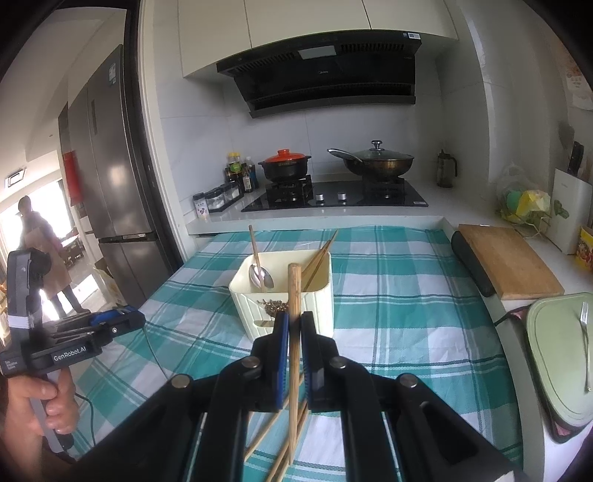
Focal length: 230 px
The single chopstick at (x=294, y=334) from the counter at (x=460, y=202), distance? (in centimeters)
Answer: 94.1cm.
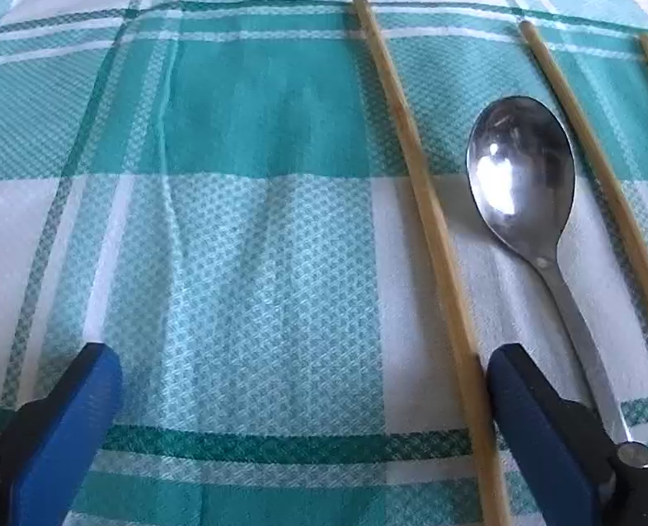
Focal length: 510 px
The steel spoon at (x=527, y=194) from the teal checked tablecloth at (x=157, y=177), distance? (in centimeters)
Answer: 10.7cm.
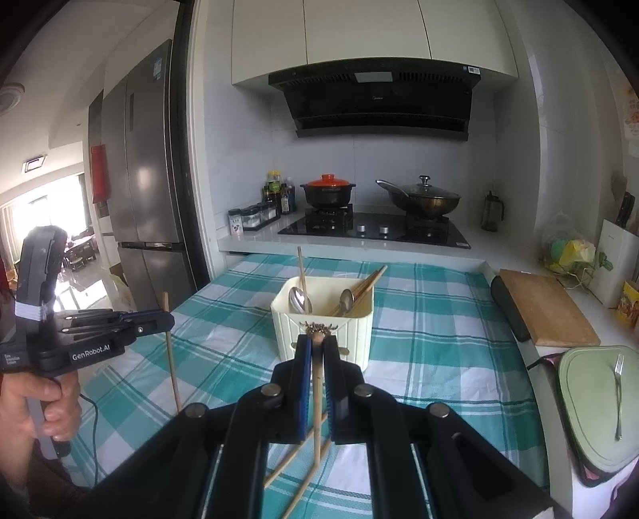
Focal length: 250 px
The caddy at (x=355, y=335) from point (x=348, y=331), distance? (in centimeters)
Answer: 1.2cm.
